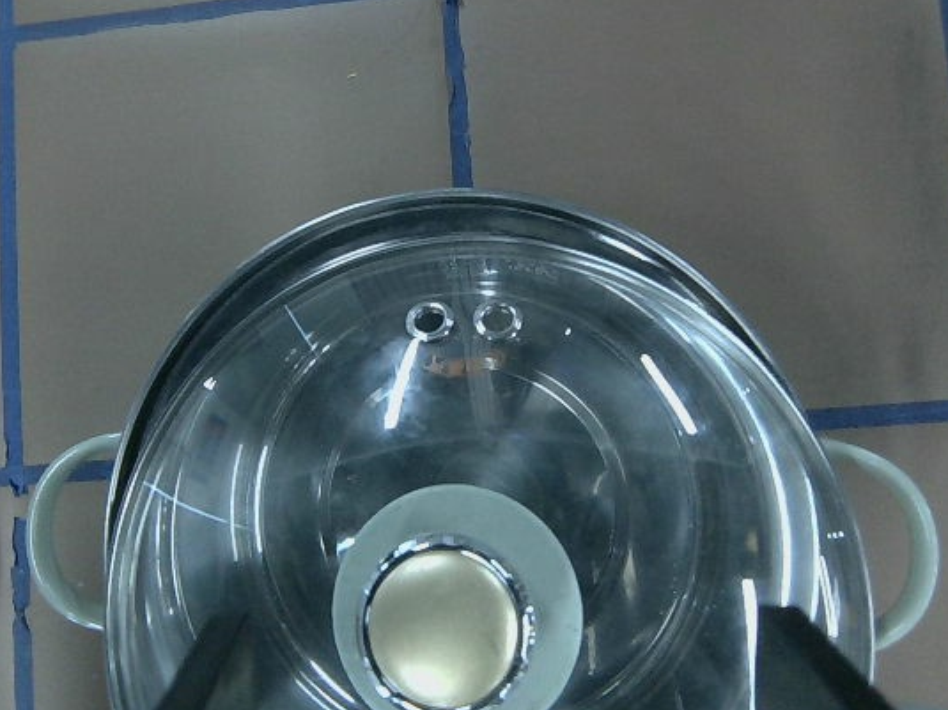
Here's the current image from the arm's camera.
hand lateral shift for the pot @ (435, 565) = 1.2 cm left
jaw tips to the pot @ (435, 565) forward along the gripper's axis = 4.6 cm
